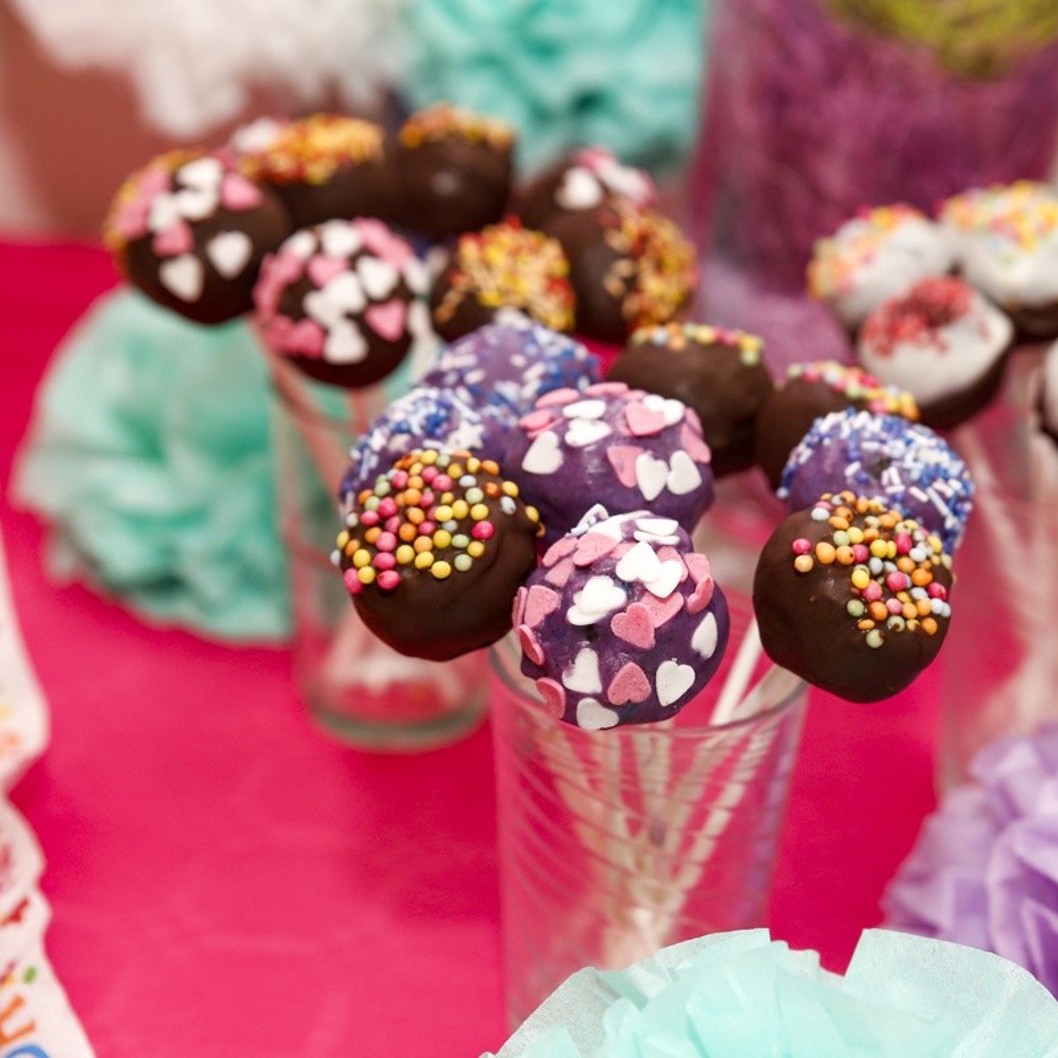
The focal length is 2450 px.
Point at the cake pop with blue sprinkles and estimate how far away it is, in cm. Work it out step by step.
Pixel: (882, 470)
Endpoints: (796, 446), (971, 493)
Apparent size = √((971 − 796)² + (493 − 446)²) = 181 px
Real size ≈ 3.7 cm
Distance = focal length × real size / apparent size = 2450 × 3.7 / 181 = 50.1 cm
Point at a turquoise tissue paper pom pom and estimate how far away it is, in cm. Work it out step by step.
Pixel: (160, 468)
Endpoints: (99, 300), (221, 636)
Apparent size = √((221 − 99)² + (636 − 300)²) = 357 px
Real size ≈ 10.6 cm
Distance = focal length × real size / apparent size = 2450 × 10.6 / 357 = 72.7 cm
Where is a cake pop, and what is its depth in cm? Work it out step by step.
Pixel: (620, 622)
Endpoints: (575, 725), (665, 517)
Apparent size = √((665 − 575)² + (725 − 517)²) = 227 px
Real size ≈ 4.3 cm
Distance = focal length × real size / apparent size = 2450 × 4.3 / 227 = 46.4 cm
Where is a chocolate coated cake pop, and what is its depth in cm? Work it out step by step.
Pixel: (438, 554)
Endpoints: (406, 653), (470, 454)
Apparent size = √((470 − 406)² + (653 − 454)²) = 209 px
Real size ≈ 4.1 cm
Distance = focal length × real size / apparent size = 2450 × 4.1 / 209 = 48.1 cm
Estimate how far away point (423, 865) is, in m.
0.631
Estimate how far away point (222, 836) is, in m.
0.633
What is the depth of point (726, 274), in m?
0.805
